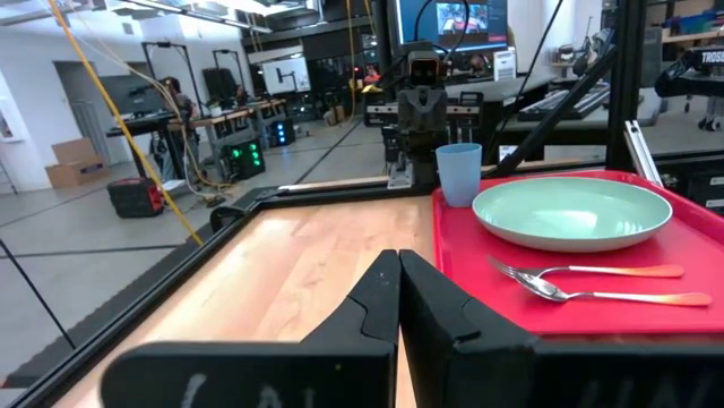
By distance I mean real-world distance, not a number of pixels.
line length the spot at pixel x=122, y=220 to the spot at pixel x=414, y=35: 403 cm.
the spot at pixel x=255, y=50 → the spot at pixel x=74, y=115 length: 287 cm.
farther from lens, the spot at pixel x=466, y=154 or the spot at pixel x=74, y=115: The spot at pixel x=74, y=115.
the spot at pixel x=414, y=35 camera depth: 116 cm.
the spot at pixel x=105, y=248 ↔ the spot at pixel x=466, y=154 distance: 361 cm.
